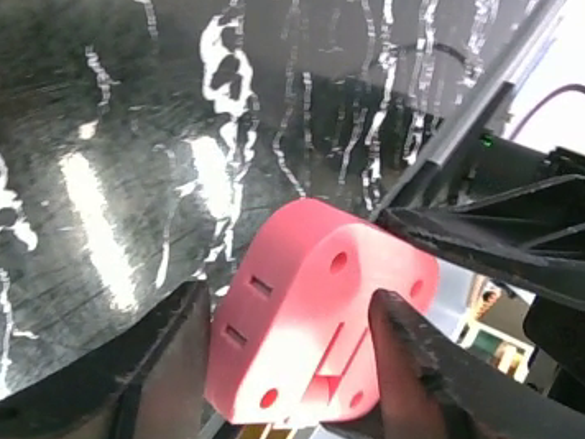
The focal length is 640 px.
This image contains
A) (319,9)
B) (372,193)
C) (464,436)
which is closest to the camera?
(464,436)

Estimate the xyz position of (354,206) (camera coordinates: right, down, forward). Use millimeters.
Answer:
(38, -8, 391)

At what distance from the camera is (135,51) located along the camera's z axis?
0.183 metres

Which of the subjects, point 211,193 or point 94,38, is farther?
point 211,193

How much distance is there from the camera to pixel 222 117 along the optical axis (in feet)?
0.765

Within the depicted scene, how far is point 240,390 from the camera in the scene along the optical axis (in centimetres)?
14.0

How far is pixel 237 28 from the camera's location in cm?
22.0

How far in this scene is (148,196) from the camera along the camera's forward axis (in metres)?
0.213

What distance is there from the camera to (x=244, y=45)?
227 mm

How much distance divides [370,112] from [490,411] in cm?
29.2

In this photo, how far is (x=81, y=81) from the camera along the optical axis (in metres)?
0.170

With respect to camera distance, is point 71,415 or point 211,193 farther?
point 211,193

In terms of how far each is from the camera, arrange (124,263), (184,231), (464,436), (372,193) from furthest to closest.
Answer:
(372,193), (184,231), (124,263), (464,436)

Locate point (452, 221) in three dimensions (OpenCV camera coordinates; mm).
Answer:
(45, 0, 178)

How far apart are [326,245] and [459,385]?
5.6 cm

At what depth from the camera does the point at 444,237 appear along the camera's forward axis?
6.53 inches

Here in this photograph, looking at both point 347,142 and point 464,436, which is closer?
point 464,436

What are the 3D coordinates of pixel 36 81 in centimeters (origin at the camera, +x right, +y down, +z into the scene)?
(-6.3, -3.4, 15.8)

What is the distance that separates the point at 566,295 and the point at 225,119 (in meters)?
0.132

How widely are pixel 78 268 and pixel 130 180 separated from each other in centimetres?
3.2

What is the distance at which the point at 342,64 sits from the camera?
0.302 m

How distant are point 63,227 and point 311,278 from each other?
84 millimetres

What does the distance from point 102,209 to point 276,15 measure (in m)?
0.099
